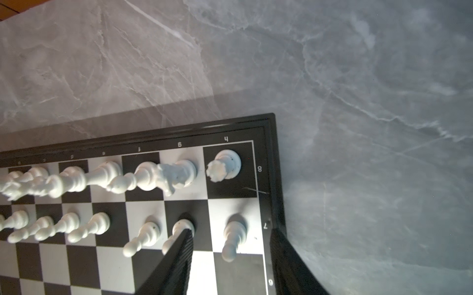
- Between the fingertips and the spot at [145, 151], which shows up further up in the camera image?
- The spot at [145, 151].
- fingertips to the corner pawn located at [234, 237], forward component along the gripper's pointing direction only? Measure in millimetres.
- 6 millimeters.
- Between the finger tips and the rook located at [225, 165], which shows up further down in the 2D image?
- The finger tips.
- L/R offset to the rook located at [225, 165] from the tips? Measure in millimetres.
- 2 millimeters to the left.
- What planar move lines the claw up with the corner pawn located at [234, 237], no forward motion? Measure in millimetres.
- 3 millimeters to the right; 9 millimeters down.
